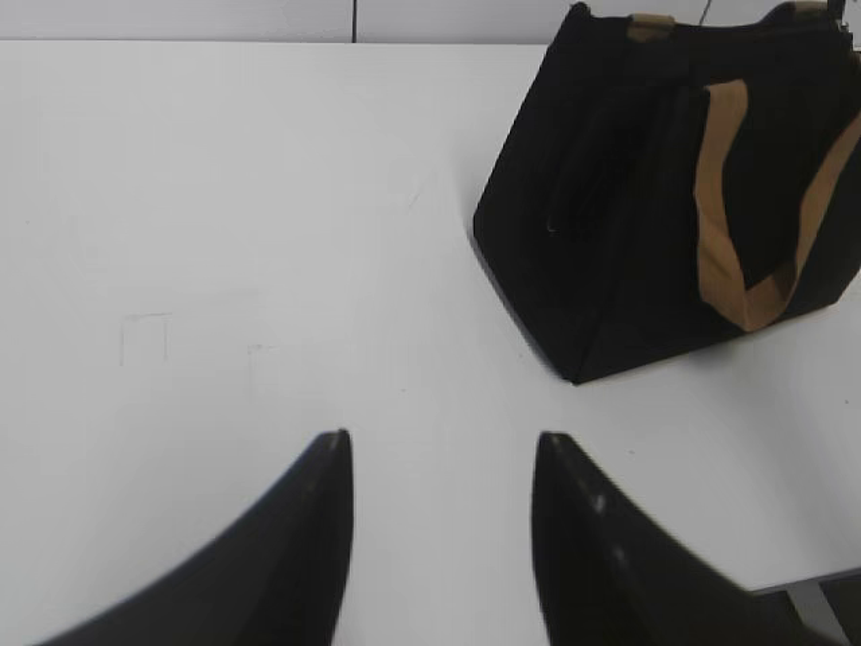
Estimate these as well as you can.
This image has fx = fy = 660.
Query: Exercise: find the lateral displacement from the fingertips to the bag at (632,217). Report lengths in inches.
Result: 4.0 inches right
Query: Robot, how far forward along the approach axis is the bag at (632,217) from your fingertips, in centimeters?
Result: 24.0 centimeters
